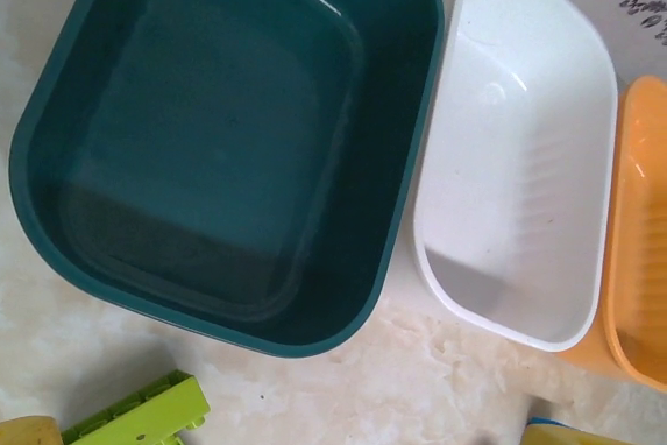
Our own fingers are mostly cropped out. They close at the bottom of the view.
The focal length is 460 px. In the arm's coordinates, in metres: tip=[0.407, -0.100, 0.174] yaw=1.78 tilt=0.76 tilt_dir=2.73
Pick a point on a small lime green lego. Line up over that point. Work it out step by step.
Small lime green lego: at (106, 442)
Spot straight below the gripper: (139, 382)
Error right in the image ≈ -0.018 m
Error up in the image ≈ -0.022 m
Image right, in the arm's axes = (cos(yaw), sin(yaw)) = (cos(1.78), sin(1.78)) = (-0.208, 0.978)
Image up, in the arm's axes = (-sin(yaw), cos(yaw)) = (-0.978, -0.208)
Move = error right × image right + error up × image up = -0.018 × (-0.208, 0.978) + (-0.022) × (-0.978, -0.208) = (0.025, -0.013) m
Target = tip + move = (0.407, -0.100) + (0.025, -0.013) = (0.432, -0.113) m
Distance to move = √(0.025² + (-0.013)²) = 0.028 m
Lined up already (within 0.02 m)? 0.028 ≥ 0.02, so no
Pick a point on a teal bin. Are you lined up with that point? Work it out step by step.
Teal bin: at (215, 149)
Spot straight below the gripper: (139, 382)
Error right in the image ≈ 0.034 m
Error up in the image ≈ 0.127 m
Image right, in the arm's axes = (cos(yaw), sin(yaw)) = (cos(1.78), sin(1.78)) = (-0.208, 0.978)
Image up, in the arm's axes = (-sin(yaw), cos(yaw)) = (-0.978, -0.208)
Move = error right × image right + error up × image up = 0.034 × (-0.208, 0.978) + 0.127 × (-0.978, -0.208) = (-0.131, 0.007) m
Target = tip + move = (0.407, -0.100) + (-0.131, 0.007) = (0.276, -0.093) m
Distance to move = √((-0.131)² + 0.007²) = 0.131 m
Lined up (within 0.02 m)? 0.131 ≥ 0.02, so no
